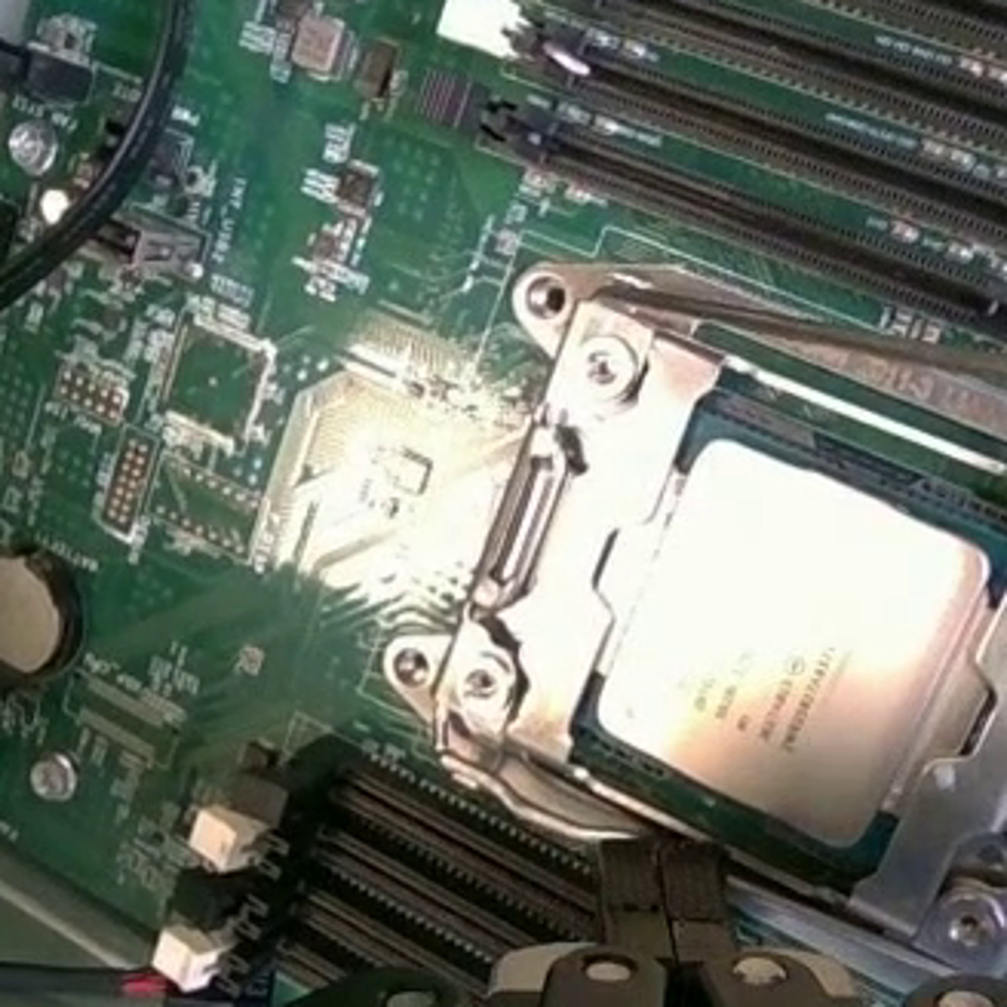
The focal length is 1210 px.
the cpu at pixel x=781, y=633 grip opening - 4 cm
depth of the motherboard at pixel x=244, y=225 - 18 cm
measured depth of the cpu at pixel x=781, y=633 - 15 cm
